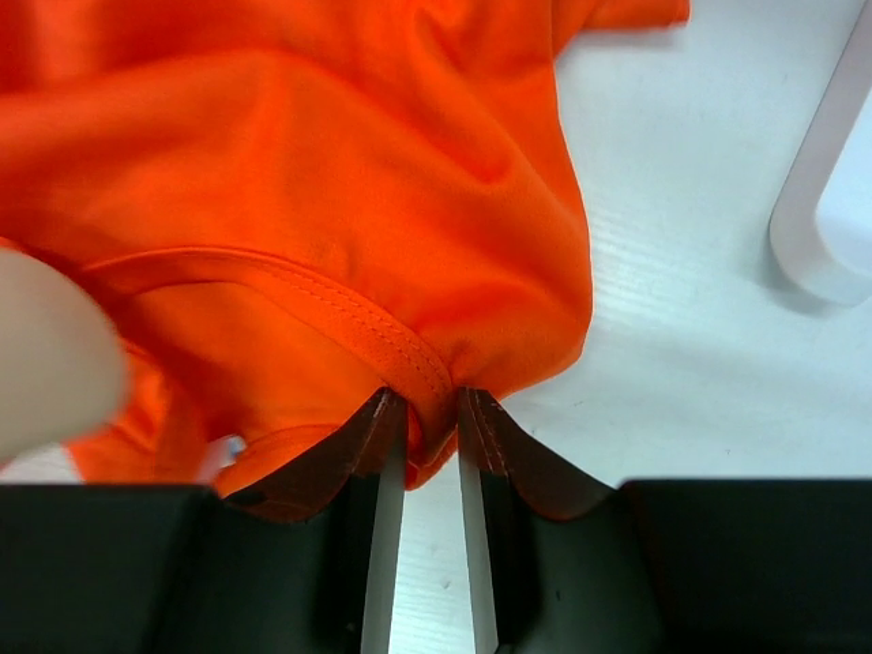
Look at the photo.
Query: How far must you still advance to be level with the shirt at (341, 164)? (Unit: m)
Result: 0.058 metres in the pointing direction.
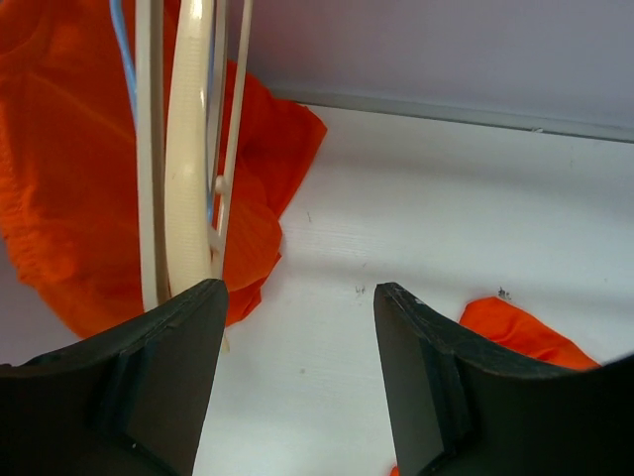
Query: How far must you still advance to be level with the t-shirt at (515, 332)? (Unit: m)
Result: 0.146 metres in the pointing direction.
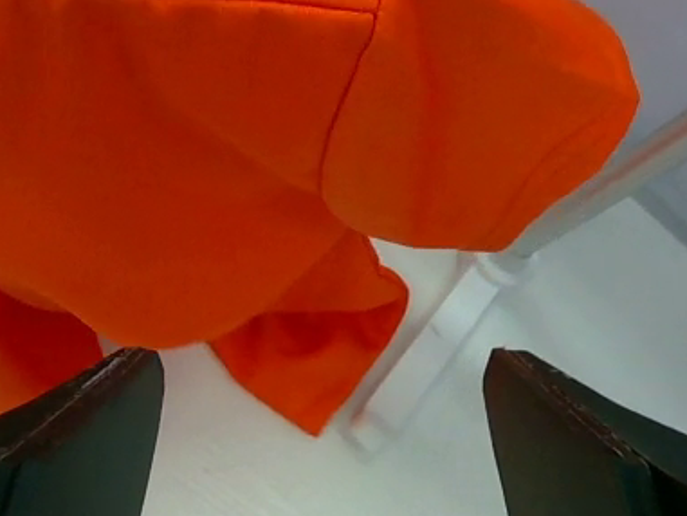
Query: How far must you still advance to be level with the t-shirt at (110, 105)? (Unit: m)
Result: 0.069 metres in the pointing direction.
